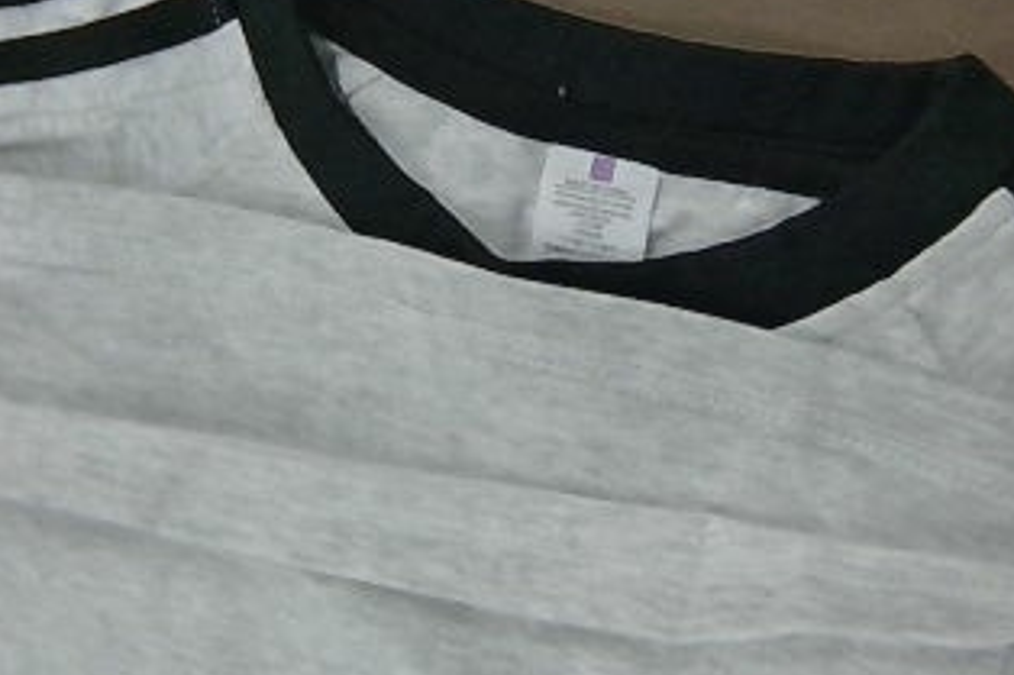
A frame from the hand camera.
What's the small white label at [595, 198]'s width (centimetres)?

2.5 centimetres, roughly.

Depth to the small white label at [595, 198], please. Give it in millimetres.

The small white label at [595, 198] sits about 323 millimetres away.

